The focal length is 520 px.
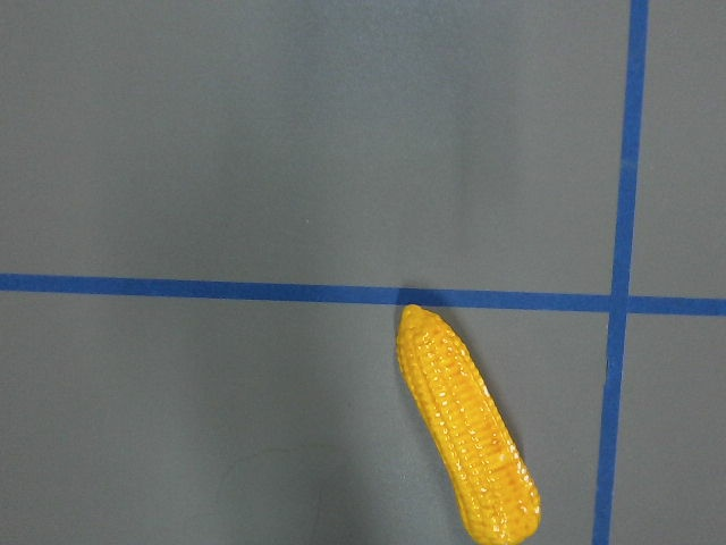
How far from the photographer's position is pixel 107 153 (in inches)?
11.55

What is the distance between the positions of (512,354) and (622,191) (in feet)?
0.363

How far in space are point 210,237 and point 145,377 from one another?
90 mm

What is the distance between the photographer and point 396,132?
0.292m

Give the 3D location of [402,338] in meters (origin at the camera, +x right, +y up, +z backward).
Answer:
(0.021, -0.036, -0.278)

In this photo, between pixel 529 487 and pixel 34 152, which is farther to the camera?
pixel 34 152

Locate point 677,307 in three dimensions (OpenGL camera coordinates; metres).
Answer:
(0.180, -0.021, -0.299)

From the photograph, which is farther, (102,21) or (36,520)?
(36,520)

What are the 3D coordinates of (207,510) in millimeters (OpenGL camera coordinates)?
(-93, -142, -310)

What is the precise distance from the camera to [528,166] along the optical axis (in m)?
0.293

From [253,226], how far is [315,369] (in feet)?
0.294

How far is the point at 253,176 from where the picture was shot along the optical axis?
0.965 ft

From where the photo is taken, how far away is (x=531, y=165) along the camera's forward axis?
0.292 meters

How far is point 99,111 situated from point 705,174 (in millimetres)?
341

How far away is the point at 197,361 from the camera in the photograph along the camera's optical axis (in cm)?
30.3

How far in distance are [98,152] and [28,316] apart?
10.3 centimetres

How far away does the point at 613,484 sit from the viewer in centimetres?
30.8

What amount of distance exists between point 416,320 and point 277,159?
0.118m

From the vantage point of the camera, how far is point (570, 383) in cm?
30.3

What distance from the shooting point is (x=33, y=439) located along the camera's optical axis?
307 mm
